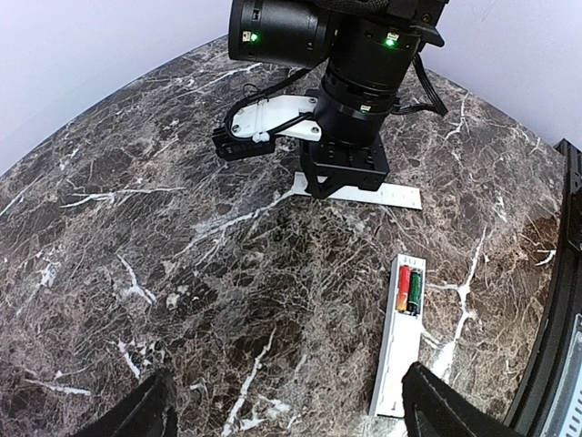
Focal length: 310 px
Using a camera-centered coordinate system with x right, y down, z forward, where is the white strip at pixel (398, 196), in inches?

5.3, -1.1, 13.6

